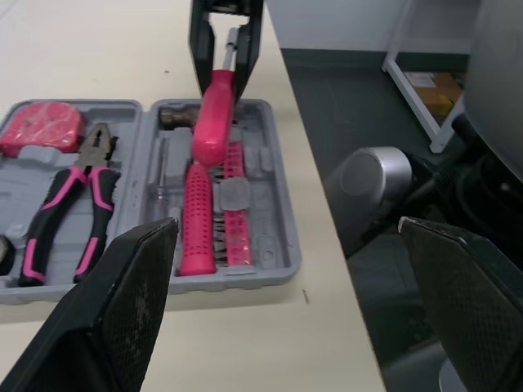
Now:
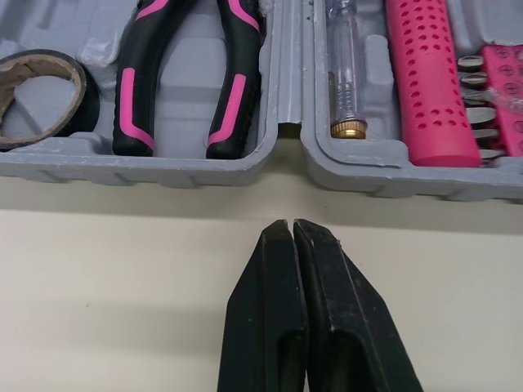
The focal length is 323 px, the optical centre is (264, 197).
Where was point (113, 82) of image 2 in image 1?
[24, 245]
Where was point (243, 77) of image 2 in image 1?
[96, 238]
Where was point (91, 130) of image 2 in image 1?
[7, 274]
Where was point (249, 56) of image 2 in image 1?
[102, 226]
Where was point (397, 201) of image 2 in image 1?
[179, 295]
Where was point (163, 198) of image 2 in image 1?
[47, 308]
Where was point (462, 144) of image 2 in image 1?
[203, 263]
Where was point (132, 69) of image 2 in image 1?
[35, 239]
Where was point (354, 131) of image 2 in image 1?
hidden
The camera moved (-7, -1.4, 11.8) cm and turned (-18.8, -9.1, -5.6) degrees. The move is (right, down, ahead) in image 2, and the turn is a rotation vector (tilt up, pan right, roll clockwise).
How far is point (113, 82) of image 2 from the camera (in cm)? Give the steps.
In image 1: (24, 245)
Lens distortion: small
With the camera's turn undone = (24, 245) rotated by (18.8, 9.1, 5.6) degrees = (95, 119)
Shift in y = 119 − 82 = 37 px
Pixels from centre = 119 − 197 = -78 px
Depth = (focal length × move down − pixels from centre × move ahead) / shift = (323 × (-1.4) − (-78) × 11.8) / 37 = (-452.2 − (-920.4)) / 37 = 468.2 / 37 = 12.7 cm
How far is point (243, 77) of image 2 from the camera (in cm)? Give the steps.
In image 1: (96, 238)
Lens distortion: small
With the camera's turn undone = (96, 238) rotated by (18.8, 9.1, 5.6) degrees = (156, 118)
Shift in x = 156 − 243 = -87 px
Pixels from centre = 156 − 264 = -108 px
Depth = (focal length × move right − pixels from centre × move ahead) / shift = (323 × (-7) − (-108) × 11.8) / (-87) = (-2261 − (-1274.4)) / (-87) = -986.6 / (-87) = 11.3 cm
